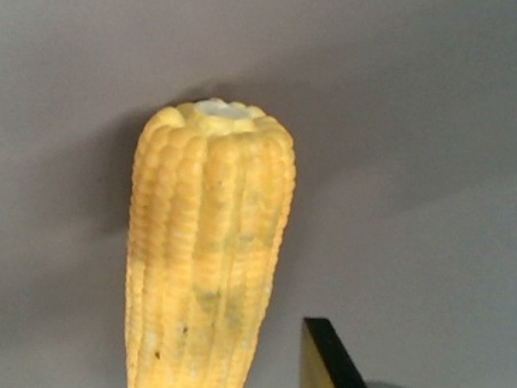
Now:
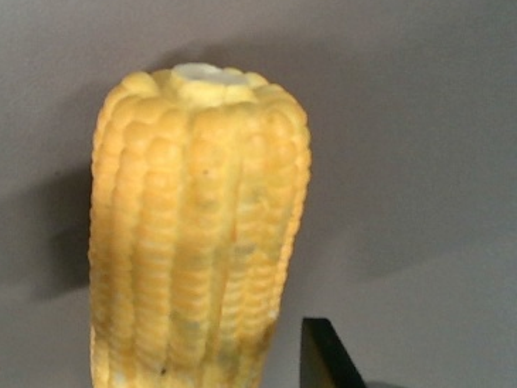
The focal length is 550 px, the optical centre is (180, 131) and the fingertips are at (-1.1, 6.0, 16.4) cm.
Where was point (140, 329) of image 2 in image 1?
[168, 298]
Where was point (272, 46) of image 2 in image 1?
[269, 83]
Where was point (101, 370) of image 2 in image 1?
[135, 331]
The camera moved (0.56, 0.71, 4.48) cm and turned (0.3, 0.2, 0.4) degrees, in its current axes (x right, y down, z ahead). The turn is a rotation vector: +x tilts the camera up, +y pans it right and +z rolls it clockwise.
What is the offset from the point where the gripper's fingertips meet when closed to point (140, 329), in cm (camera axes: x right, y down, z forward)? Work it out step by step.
Same point in image 1: (168, 298)
Lens distortion: small
Corrected for the turn = (168, 298) rotated by (-0.3, -0.2, -0.4) degrees = (167, 301)
Shift in y = 301 - 329 = -28 px
Pixels from centre = 301 - 131 = 170 px
Depth = (focal length * move down - pixels from centre * move ahead) / shift = (550 * 0.71 - 170 * 4.48) / (-28) = (390.5 - 761.6) / (-28) = -371.1 / (-28) = 13.3 cm
Right of the camera = (x - centre x) * depth / focal length = (140 - 180) * 13.3 / 550 = -1.0 cm
Down from the camera = (y - centre y) * depth / focal length = (329 - 131) * 13.3 / 550 = 4.8 cm
Offset = (right, down, depth) - fingertips = (-1.0, 4.8, 13.3) - (-1.1, 6.0, 16.4) = (0.1, -1.2, -3.1) cm
Would closing now pinch that exact spot? maybe
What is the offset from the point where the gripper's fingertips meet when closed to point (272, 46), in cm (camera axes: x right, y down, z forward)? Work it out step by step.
Same point in image 1: (269, 83)
Lens distortion: small
Corrected for the turn = (269, 83) rotated by (-0.3, -0.2, -0.4) degrees = (267, 85)
Shift in y = 85 - 46 = 39 px
Pixels from centre = 85 - 131 = -46 px
Depth = (focal length * move down - pixels from centre * move ahead) / shift = (550 * 0.71 - (-46) * 4.48) / 39 = (390.5 - (-206.08)) / 39 = 596.58 / 39 = 15.3 cm
Right of the camera = (x - centre x) * depth / focal length = (272 - 180) * 15.3 / 550 = 2.6 cm
Down from the camera = (y - centre y) * depth / focal length = (46 - 131) * 15.3 / 550 = -2.4 cm
Offset = (right, down, depth) - fingertips = (2.6, -2.4, 15.3) - (-1.1, 6.0, 16.4) = (3.7, -8.4, -1.1) cm
Would closing now pinch that exact spot? no
